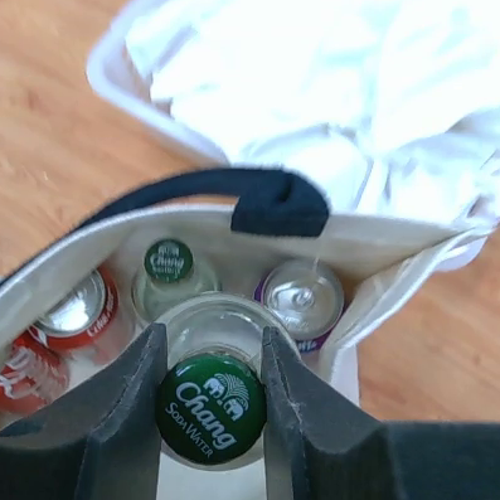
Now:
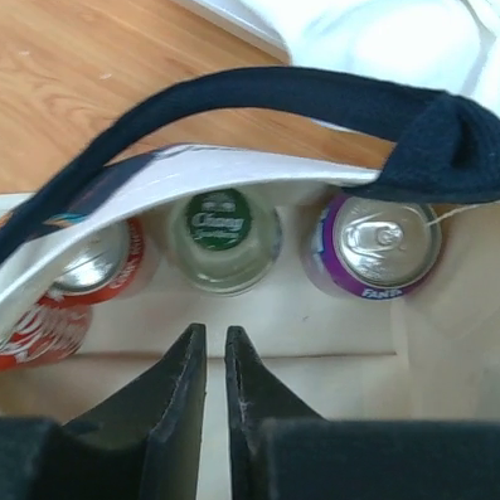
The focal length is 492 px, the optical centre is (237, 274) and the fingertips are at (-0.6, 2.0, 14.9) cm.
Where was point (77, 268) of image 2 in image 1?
[61, 315]
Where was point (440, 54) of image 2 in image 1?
[333, 172]
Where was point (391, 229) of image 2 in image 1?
[305, 293]
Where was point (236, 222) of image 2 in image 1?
[179, 261]
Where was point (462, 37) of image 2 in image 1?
[350, 162]
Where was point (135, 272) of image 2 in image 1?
[108, 325]
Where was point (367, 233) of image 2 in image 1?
[287, 297]
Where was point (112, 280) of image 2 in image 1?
[89, 327]
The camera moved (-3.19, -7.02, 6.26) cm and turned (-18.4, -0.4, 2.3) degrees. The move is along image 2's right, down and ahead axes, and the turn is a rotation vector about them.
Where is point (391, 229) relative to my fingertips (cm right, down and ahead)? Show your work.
Match in image 1: (305, 293)
Lens distortion: small
Without the rotation = (305, 293) rotated by (18.4, 0.4, -2.3) degrees = (309, 128)
Disparity in y = 128 − 229 = -101 px
Pixels from centre = 128 − 274 = -146 px
Depth = (focal length × move down − pixels from centre × move ahead) / disparity = (492 × (-7.02) − (-146) × 6.26) / (-101) = (-3453.84 − (-913.96)) / (-101) = -2539.88 / (-101) = 25.1 cm
Right of the camera = (x − centre x) × depth / focal length = (391 − 237) × 25.1 / 492 = 7.9 cm
Down from the camera = (y − centre y) × depth / focal length = (229 − 274) × 25.1 / 492 = -2.3 cm
Offset = (right, down, depth) − fingertips = (7.9, -2.3, 25.1) − (-0.6, 2.0, 14.9) = (8.5, -4.3, 10.2) cm
Would closing now pinch that exact spot? no
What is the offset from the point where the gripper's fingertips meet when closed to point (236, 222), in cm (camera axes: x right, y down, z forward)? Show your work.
Match in image 1: (179, 261)
Lens distortion: small
Without the rotation = (179, 261) rotated by (18.4, 0.4, -2.3) degrees = (175, 98)
Disparity in y = 98 − 222 = -124 px
Pixels from centre = 98 − 274 = -176 px
Depth = (focal length × move down − pixels from centre × move ahead) / disparity = (492 × (-7.02) − (-176) × 6.26) / (-124) = (-3453.84 − (-1101.76)) / (-124) = -2352.08 / (-124) = 19.0 cm
Right of the camera = (x − centre x) × depth / focal length = (236 − 237) × 19.0 / 492 = 0.0 cm
Down from the camera = (y − centre y) × depth / focal length = (222 − 274) × 19.0 / 492 = -2.0 cm
Offset = (right, down, depth) − fingertips = (0.0, -2.0, 19.0) − (-0.6, 2.0, 14.9) = (0.6, -4.0, 4.1) cm
Would closing now pinch that exact spot? no
